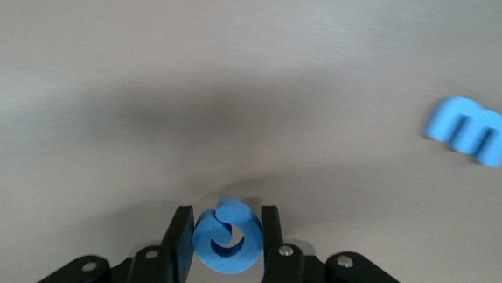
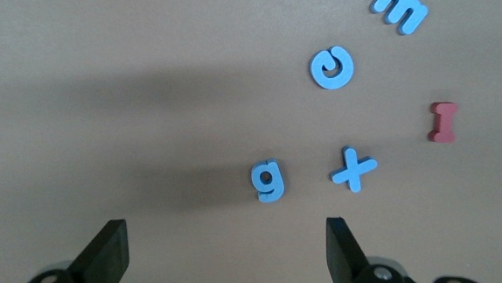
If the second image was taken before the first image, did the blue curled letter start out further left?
no
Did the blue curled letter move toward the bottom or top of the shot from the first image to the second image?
top
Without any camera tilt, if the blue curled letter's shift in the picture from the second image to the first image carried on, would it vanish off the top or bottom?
bottom
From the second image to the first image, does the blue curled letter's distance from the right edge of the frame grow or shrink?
grow
